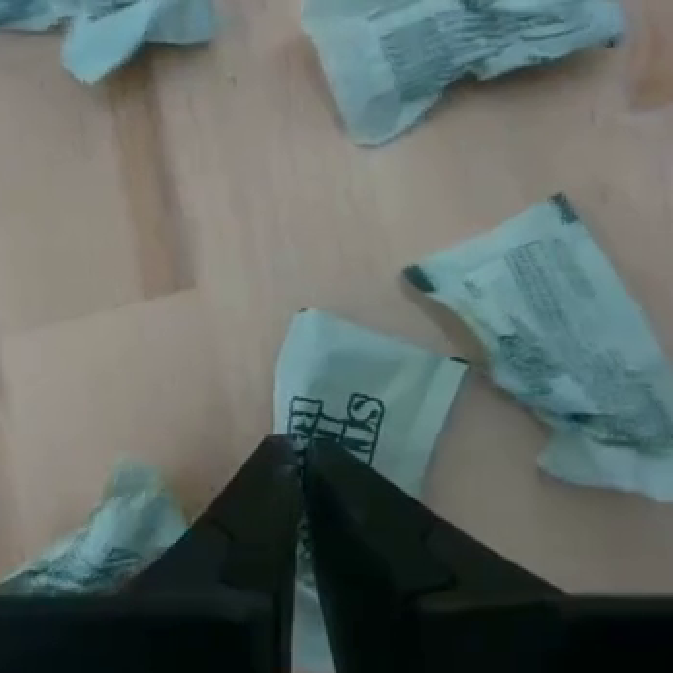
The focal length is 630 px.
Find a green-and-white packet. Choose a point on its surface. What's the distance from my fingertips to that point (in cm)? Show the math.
Where the fingertips would meet: pixel (302, 464), depth ≈ 11.0 cm
Green-and-white packet: pixel (530, 284), depth ≈ 11.1 cm
Ahead = object depth - fingertip depth = 11.1 - 11.0 = 0.1 cm
Right of the fingertips ≈ 4.1 cm
Down from the fingertips ≈ -3.2 cm
Straight-line distance = √(ahead² + right² + down²) = √(0.1² + 4.1² + (-3.2)²) = 5.2 cm
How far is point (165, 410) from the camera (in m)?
0.119
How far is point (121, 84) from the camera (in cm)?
12.9
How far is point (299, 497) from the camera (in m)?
0.087
